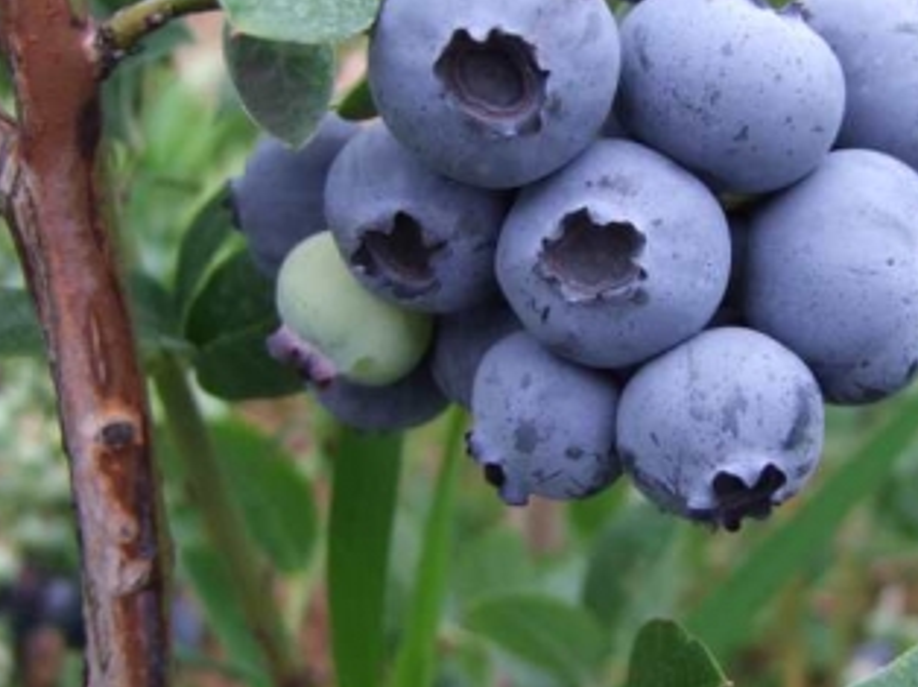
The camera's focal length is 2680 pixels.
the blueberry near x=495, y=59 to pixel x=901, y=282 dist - 3.3 centimeters
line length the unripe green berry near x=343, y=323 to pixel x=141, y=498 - 2.1 centimeters
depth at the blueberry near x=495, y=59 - 18.8 centimeters
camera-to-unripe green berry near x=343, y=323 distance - 20.6 centimeters
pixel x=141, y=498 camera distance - 20.8 centimeters
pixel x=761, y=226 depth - 19.7 centimeters
